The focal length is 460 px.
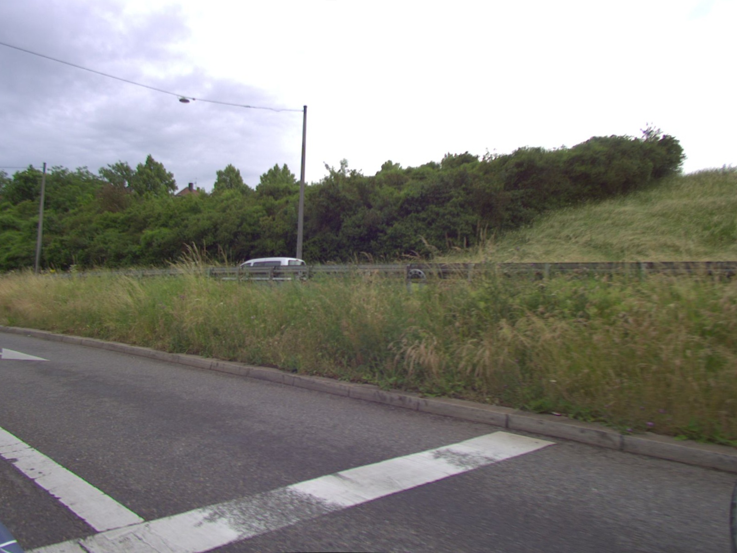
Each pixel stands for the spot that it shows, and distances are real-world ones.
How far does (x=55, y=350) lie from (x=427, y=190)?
73.1ft

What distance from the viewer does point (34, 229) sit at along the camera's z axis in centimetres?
4790

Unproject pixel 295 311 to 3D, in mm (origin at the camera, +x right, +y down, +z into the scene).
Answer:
(-1318, 610, 8161)

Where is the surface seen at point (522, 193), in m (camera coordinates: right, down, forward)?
(9.13, -4.82, 28.20)

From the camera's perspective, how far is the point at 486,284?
7221 mm

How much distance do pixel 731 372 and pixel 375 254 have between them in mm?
23730

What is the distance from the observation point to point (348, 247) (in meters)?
28.5

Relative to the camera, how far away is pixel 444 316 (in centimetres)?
688

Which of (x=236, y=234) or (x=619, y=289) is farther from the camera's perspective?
(x=236, y=234)

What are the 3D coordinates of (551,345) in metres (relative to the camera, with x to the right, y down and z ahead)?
(2.12, 0.78, 5.53)

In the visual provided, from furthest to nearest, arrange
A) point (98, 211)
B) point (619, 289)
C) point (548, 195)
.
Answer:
point (98, 211)
point (548, 195)
point (619, 289)

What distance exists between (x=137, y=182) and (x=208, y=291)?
2616 inches

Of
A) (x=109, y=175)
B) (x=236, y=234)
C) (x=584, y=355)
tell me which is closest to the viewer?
(x=584, y=355)

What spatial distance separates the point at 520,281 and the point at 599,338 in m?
1.96

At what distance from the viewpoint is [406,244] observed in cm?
2688

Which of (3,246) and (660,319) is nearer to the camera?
(660,319)

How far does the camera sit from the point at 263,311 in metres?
8.69

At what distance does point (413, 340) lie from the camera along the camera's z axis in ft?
20.4

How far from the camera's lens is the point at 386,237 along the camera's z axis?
28.0 meters

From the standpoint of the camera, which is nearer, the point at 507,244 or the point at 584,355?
the point at 584,355

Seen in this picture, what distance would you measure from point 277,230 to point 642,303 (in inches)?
1095

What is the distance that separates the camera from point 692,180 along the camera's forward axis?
1168 inches

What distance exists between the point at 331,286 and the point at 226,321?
6.35ft
